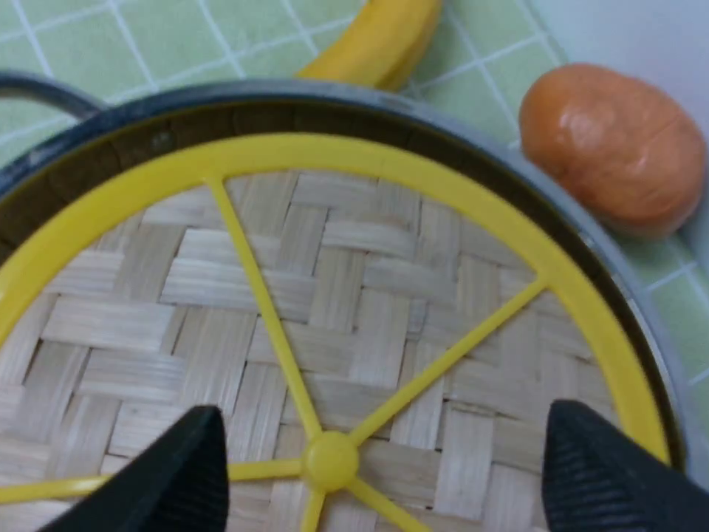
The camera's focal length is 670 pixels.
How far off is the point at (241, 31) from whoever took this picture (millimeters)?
around 329 mm
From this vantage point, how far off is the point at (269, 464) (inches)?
around 6.6 in
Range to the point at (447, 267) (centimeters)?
around 20.4 cm
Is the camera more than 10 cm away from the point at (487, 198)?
yes
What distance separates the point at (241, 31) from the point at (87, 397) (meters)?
around 0.215 m
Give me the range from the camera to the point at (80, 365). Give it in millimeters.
around 176 mm
